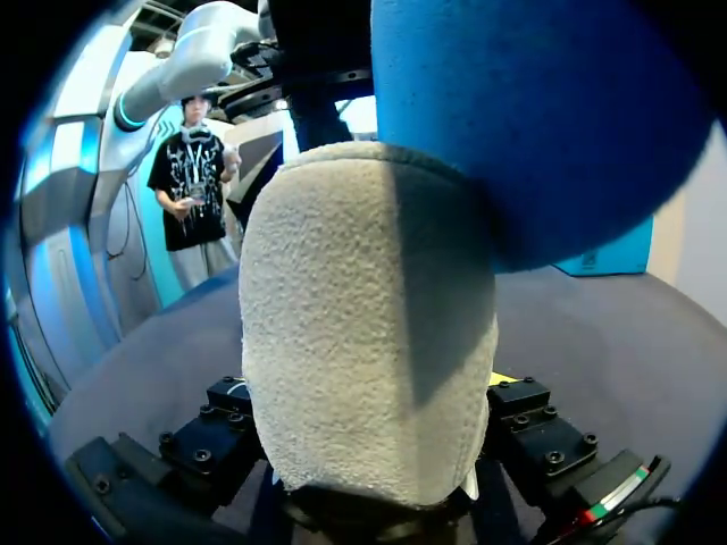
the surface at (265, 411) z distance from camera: 5 cm.
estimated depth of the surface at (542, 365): 14 cm.
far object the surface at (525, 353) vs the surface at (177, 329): The surface at (177, 329).
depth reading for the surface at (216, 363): 16 cm.
